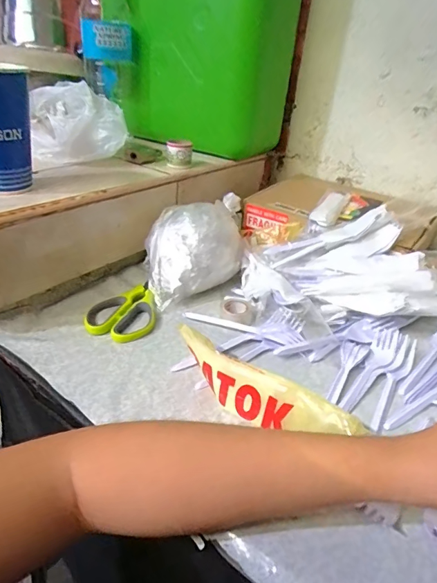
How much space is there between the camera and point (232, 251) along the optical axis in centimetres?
53.2

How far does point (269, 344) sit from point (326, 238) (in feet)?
0.58

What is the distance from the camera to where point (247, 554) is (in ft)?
0.91

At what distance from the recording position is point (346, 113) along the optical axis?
68.8cm

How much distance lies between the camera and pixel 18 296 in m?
0.44

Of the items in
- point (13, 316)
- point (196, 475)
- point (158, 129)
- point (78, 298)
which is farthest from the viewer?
point (158, 129)

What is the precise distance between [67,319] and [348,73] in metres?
0.57

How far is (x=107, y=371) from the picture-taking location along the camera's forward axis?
40.6 cm

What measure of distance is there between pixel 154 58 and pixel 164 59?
0.078ft

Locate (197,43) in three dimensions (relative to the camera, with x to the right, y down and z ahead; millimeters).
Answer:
(-33, -390, 642)

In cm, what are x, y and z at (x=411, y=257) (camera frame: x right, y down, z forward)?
(23.0, -4.0, 48.4)

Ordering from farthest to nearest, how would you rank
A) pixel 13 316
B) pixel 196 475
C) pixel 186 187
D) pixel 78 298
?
pixel 186 187
pixel 78 298
pixel 13 316
pixel 196 475

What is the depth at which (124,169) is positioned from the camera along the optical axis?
22.56 inches

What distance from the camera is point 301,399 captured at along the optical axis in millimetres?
335

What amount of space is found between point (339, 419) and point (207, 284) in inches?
9.86

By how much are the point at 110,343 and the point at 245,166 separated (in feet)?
1.38

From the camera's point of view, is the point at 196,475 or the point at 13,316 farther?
the point at 13,316

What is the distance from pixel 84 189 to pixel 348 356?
0.36 metres

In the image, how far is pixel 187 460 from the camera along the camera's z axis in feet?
0.89

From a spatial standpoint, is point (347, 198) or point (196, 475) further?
point (347, 198)

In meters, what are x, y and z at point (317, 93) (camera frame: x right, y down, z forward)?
(0.178, -0.356, 0.734)

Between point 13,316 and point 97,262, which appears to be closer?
point 13,316

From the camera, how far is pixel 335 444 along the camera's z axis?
0.27 metres
